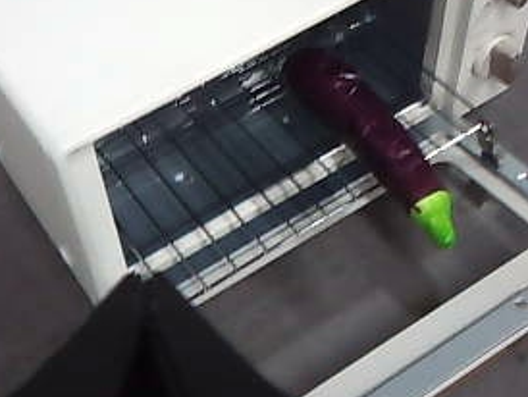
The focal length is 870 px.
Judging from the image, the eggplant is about 15.3 cm long.
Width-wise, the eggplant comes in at 3.2 cm.
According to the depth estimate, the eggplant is 58.4 cm from the camera.
